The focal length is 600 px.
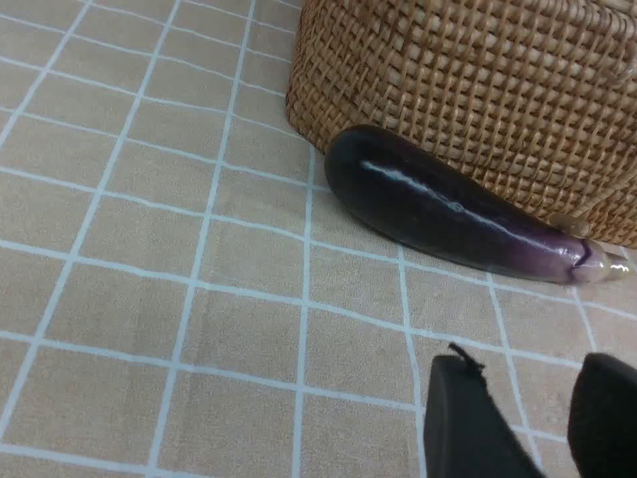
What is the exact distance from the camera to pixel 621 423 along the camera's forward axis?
0.10 meters

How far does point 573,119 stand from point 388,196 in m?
0.09

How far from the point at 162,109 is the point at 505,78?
6.97 inches

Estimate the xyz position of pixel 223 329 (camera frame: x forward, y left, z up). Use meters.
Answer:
(0.239, 0.038, -0.036)

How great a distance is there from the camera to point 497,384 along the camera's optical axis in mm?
267

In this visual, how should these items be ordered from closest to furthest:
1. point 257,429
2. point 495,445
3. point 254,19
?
point 495,445 → point 257,429 → point 254,19

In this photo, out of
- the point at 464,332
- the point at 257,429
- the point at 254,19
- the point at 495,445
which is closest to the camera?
the point at 495,445

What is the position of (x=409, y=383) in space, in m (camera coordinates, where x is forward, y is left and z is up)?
(0.251, -0.038, -0.060)

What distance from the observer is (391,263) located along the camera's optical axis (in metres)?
0.30

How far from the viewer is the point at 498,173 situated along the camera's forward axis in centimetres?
30.8

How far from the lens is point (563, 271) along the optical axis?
0.31 m

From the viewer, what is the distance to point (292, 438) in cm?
21.5

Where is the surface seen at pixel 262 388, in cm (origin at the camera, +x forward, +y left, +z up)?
(22.5, 2.1, -5.6)

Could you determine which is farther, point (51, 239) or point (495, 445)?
point (51, 239)

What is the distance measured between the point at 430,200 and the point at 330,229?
53 millimetres

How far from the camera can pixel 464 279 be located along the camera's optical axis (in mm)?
311

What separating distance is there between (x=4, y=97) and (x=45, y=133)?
0.03 meters

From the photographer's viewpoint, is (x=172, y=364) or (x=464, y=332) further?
(x=464, y=332)

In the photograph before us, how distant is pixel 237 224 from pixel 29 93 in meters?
0.13

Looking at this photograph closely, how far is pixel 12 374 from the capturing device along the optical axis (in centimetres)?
19.6

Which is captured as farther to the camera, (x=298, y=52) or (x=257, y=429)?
(x=298, y=52)

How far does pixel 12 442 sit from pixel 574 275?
26.9 centimetres

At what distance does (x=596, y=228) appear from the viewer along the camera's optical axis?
0.34 m
